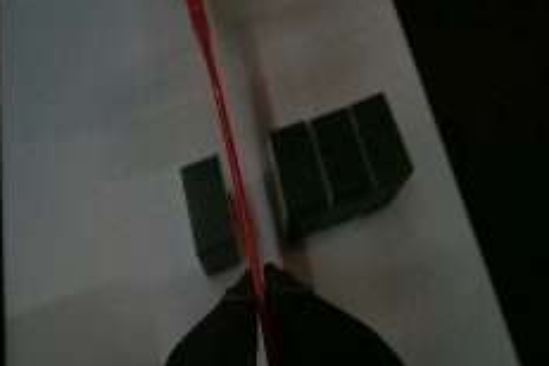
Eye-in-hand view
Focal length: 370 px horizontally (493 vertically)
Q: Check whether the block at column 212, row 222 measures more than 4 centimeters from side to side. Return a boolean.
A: False
